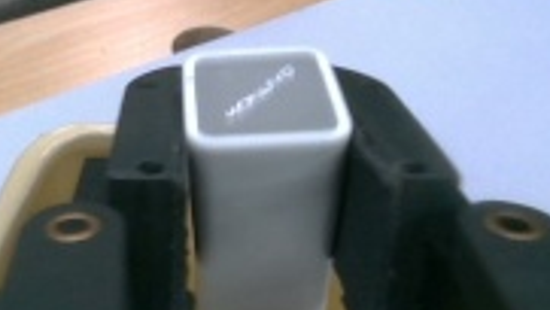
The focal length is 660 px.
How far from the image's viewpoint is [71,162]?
14.9cm

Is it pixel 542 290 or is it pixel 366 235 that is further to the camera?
pixel 366 235

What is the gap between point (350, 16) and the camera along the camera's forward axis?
0.408 meters

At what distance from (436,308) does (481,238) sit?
1.4 centimetres

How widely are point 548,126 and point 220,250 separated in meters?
0.308

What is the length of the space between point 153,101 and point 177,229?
2.4 centimetres

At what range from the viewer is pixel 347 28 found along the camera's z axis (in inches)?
15.69

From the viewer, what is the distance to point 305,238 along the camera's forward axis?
0.096 m

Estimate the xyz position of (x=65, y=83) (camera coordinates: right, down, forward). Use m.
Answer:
(-0.115, -0.039, 0.348)

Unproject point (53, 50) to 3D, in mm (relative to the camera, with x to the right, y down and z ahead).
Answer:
(-129, -61, 368)

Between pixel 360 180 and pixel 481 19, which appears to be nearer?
pixel 360 180

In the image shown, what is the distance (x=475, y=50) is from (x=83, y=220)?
36.7cm

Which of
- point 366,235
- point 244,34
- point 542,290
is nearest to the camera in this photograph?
point 542,290

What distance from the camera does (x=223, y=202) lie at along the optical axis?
0.296 ft

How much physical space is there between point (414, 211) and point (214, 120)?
0.030 m

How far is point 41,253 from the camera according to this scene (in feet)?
0.211

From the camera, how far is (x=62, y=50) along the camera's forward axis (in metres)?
0.369

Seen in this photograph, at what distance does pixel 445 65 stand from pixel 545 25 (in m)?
0.096

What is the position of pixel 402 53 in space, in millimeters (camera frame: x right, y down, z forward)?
(72, -60, 390)

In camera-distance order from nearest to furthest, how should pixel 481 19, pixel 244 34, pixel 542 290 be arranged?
pixel 542 290, pixel 244 34, pixel 481 19

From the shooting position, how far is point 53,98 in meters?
0.312

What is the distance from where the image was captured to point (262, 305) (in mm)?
102
